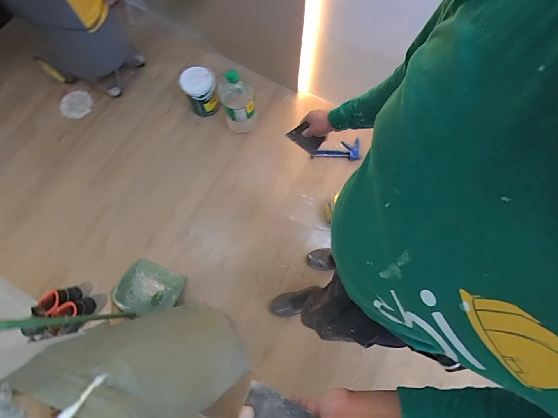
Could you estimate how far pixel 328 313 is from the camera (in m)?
0.688

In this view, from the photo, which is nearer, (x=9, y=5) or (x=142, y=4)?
(x=9, y=5)

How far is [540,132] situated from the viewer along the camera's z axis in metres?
0.160

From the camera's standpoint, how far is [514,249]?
168mm

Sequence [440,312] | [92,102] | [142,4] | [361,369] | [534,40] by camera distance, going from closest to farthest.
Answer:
[534,40]
[440,312]
[361,369]
[92,102]
[142,4]

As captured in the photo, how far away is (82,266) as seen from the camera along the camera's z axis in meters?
1.471

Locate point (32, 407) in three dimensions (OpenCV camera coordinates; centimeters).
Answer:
(-56.6, 45.7, 65.6)

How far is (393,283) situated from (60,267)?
5.486ft

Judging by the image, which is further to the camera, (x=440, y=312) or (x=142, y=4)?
(x=142, y=4)

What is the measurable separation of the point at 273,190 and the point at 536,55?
151.8 cm

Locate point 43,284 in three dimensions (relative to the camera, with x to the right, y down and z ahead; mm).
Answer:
(-1206, 386, 1461)

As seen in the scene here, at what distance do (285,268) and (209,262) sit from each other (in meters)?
0.415

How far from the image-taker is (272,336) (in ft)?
4.608

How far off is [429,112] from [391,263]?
136mm

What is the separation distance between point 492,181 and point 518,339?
97 mm

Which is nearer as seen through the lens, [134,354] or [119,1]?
[134,354]

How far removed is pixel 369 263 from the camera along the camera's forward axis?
32.5 centimetres

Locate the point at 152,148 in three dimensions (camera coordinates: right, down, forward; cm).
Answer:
(-75.0, -36.1, 168.8)

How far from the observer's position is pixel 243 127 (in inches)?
69.96

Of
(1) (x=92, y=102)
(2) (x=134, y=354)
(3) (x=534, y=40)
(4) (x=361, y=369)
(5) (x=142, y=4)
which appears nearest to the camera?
(3) (x=534, y=40)

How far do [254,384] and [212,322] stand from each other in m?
0.867

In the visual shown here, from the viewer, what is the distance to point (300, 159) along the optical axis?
67.13 inches

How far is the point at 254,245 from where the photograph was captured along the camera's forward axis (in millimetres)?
1577
